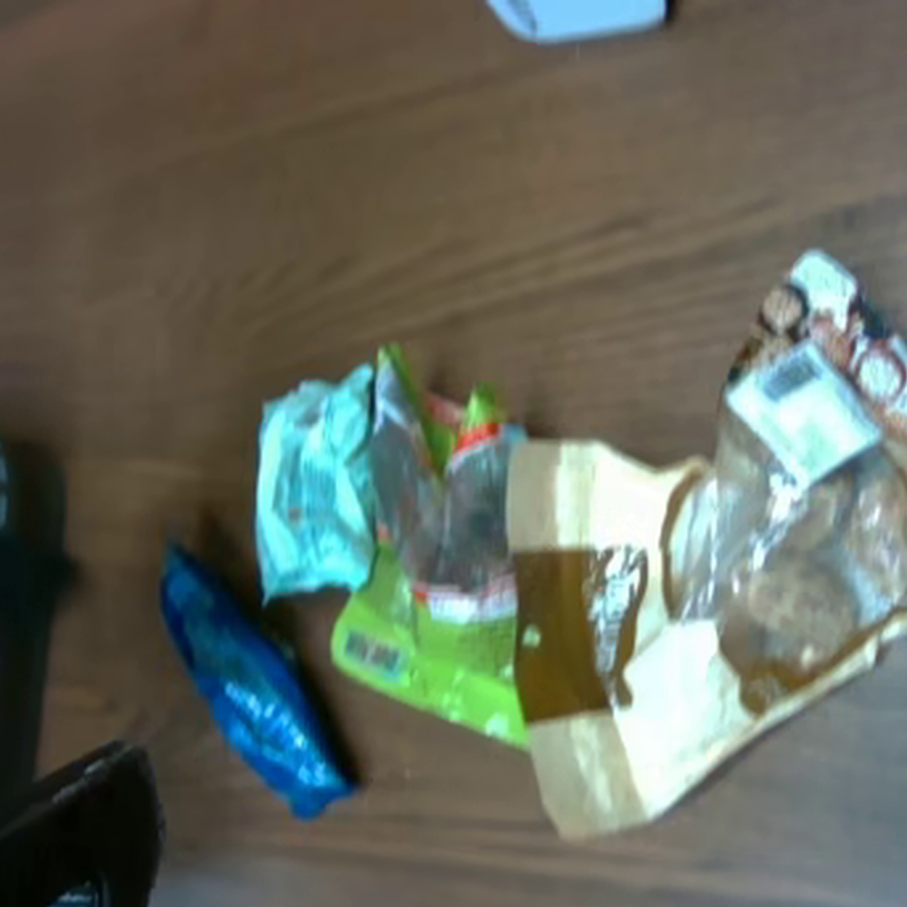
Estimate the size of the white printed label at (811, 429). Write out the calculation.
Real span ~ 4.6 cm
Opposite edges: (769, 365), (837, 467)
Span in pixels = sqrt((837 - 769)**2 + (467 - 365)**2) = 123 px
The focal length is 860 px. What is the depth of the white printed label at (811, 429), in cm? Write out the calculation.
Distance = focal length * real span / span in pixels = 860 * 4.6 / 123 = 32.2 cm
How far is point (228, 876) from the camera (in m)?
0.510
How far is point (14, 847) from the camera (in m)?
0.071
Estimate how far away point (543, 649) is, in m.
0.353
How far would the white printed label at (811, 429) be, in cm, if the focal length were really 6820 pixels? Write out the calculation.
Distance = focal length * real span / span in pixels = 6820 * 4.6 / 123 = 255.1 cm
